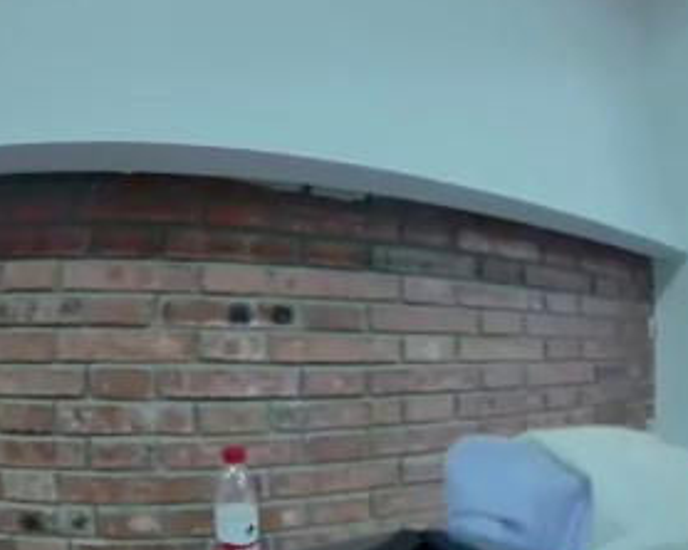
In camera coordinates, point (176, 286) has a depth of 0.629 m.
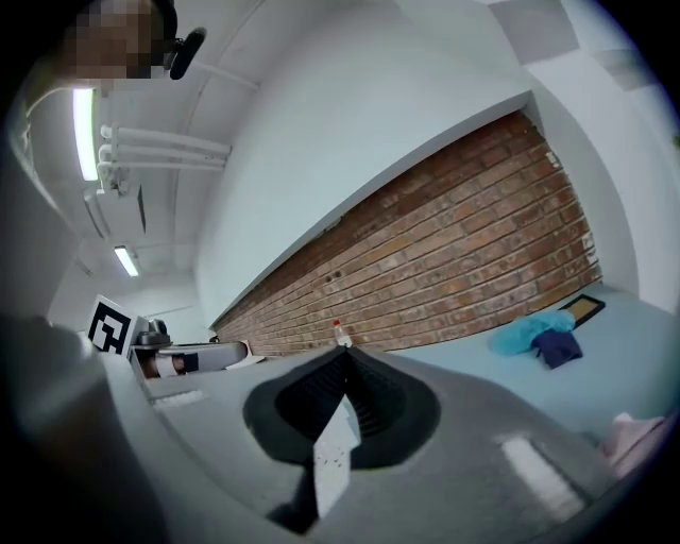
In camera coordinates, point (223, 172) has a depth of 1.356 m.
